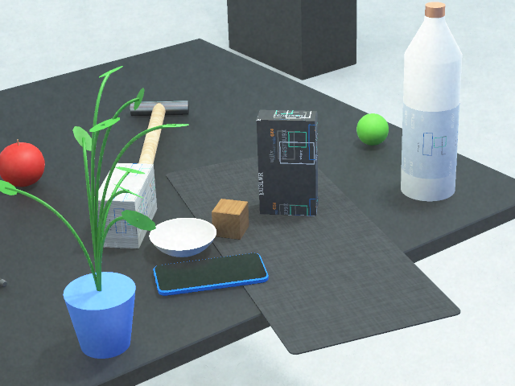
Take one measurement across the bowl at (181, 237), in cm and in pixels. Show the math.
Real size ≈ 9.6 cm
Edge pixels: (150, 237), (214, 237)
Size in pixels = 214 - 150 = 64 px
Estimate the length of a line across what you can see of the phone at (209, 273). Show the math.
Real size ≈ 15.6 cm
Edge pixels: (155, 281), (264, 267)
Size in pixels = sqrt((264 - 155)^2 + (281 - 267)^2) = 110 px
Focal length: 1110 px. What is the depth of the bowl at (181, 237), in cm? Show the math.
Distance = focal length * real size / size in pixels = 1110 * 9.6 / 64 = 166.5 cm
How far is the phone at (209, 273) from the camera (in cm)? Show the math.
Distance = focal length * real size / size in pixels = 1110 * 15.6 / 110 = 157.4 cm
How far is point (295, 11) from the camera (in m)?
4.109
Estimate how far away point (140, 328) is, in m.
1.478
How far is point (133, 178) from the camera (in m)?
1.699
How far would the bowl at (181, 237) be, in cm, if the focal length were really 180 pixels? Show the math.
Distance = focal length * real size / size in pixels = 180 * 9.6 / 64 = 27.0 cm
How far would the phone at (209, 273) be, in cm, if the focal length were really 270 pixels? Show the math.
Distance = focal length * real size / size in pixels = 270 * 15.6 / 110 = 38.3 cm
